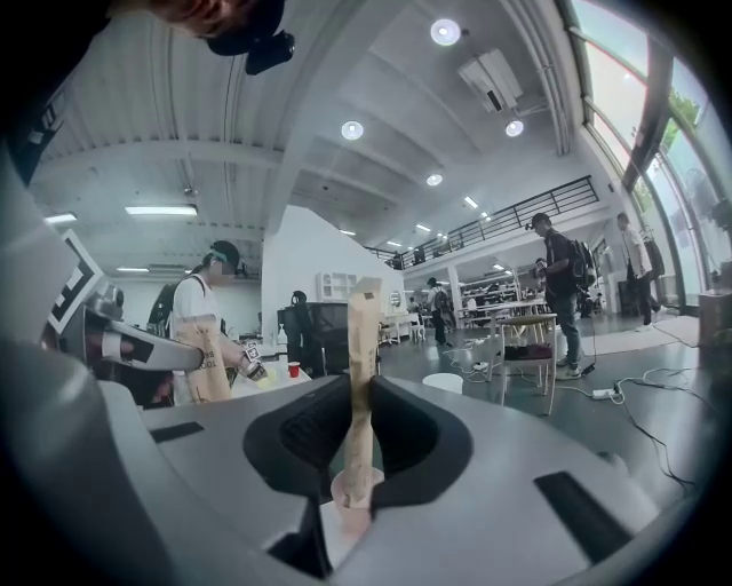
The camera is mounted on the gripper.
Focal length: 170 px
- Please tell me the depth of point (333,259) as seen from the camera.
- About 412.3 centimeters.
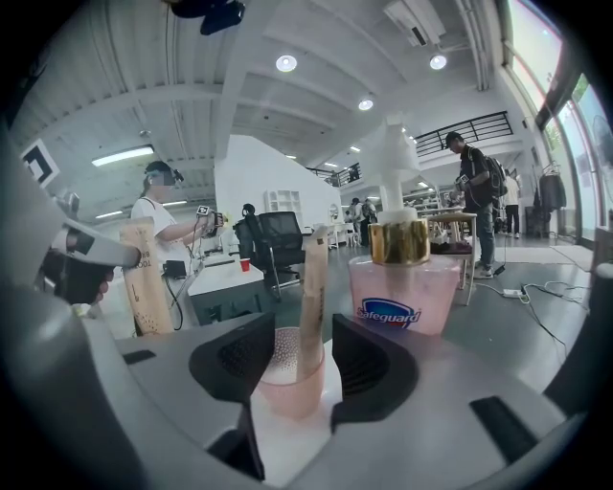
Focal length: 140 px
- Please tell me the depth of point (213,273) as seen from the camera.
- About 95.7 centimeters.
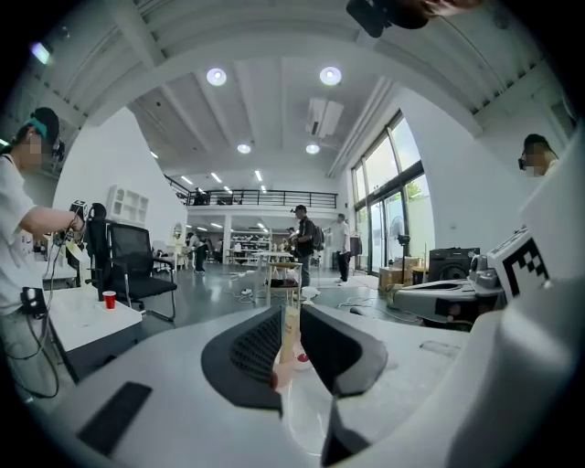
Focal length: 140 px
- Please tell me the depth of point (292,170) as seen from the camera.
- About 624.5 centimeters.
